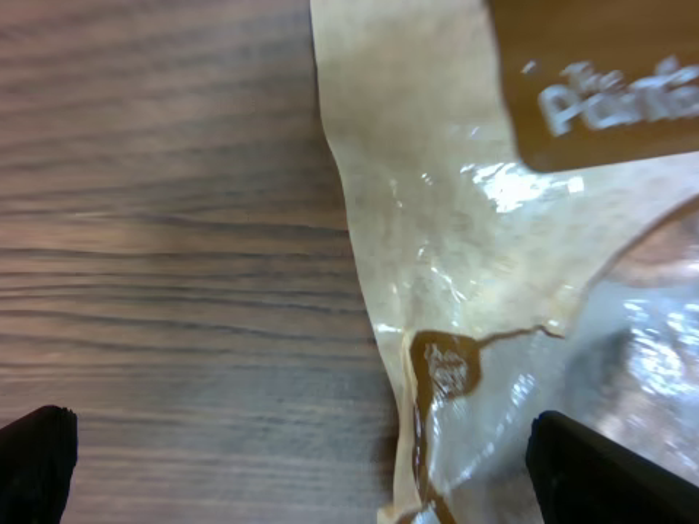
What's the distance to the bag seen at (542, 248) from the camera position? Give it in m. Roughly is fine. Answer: 0.12 m
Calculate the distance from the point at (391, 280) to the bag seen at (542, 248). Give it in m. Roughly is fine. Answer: 0.04 m
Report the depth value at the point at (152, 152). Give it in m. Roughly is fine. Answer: 0.13 m
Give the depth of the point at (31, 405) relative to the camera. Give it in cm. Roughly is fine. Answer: 16 cm
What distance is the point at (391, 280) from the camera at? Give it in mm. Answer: 131 mm
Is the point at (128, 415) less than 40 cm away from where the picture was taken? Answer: yes
